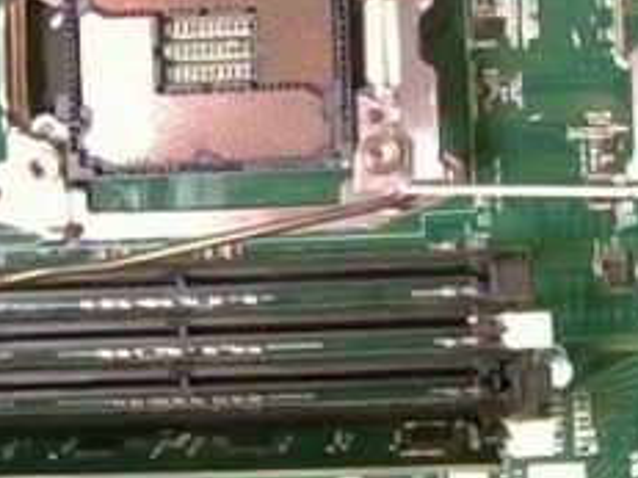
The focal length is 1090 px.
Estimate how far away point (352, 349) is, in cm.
22.4
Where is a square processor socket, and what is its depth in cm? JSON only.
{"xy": [214, 34], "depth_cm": 22.6}
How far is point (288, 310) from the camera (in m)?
0.22
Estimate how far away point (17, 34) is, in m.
0.23
